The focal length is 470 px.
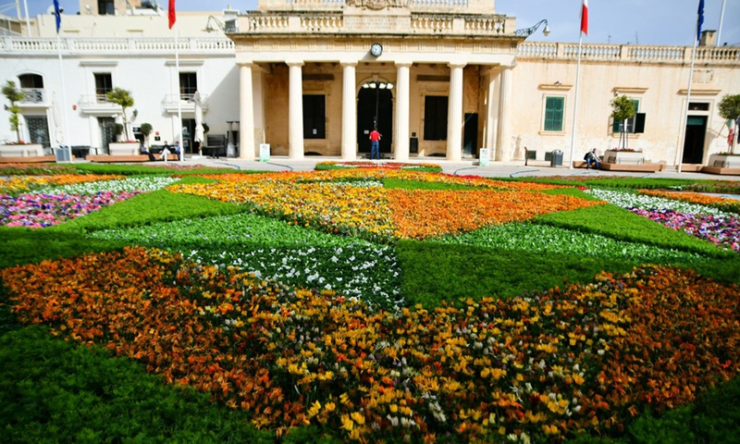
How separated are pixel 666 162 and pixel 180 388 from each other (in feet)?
108

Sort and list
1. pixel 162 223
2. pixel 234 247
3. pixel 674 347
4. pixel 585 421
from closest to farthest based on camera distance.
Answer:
pixel 585 421 → pixel 674 347 → pixel 234 247 → pixel 162 223

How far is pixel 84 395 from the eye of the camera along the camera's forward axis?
97.6 inches

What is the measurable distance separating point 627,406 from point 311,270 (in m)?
3.17

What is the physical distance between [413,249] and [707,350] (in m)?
3.17

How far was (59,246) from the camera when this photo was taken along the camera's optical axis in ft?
16.5

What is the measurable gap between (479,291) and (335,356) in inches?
66.2

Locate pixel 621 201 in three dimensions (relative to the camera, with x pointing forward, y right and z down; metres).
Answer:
(10.36, 5.57, -0.46)

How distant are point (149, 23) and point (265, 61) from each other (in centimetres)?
1813

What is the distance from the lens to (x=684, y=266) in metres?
5.10

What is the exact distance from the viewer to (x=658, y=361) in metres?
2.91

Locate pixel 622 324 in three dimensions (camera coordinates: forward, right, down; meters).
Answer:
(3.57, 1.93, 0.78)

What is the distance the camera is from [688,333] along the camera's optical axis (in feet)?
10.9

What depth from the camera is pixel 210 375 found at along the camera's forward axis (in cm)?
281

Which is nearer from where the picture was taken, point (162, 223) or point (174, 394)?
point (174, 394)

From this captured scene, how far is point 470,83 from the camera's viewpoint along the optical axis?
28797 millimetres

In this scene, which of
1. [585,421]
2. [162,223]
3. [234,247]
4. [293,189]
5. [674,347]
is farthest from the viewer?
[293,189]

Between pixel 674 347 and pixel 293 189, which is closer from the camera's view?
pixel 674 347

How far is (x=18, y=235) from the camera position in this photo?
18.3ft

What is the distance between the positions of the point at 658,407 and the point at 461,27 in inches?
958

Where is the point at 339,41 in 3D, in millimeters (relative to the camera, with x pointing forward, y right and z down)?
(24062, -1596, -9313)

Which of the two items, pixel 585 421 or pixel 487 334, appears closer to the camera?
pixel 585 421

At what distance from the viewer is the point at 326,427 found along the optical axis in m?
2.40
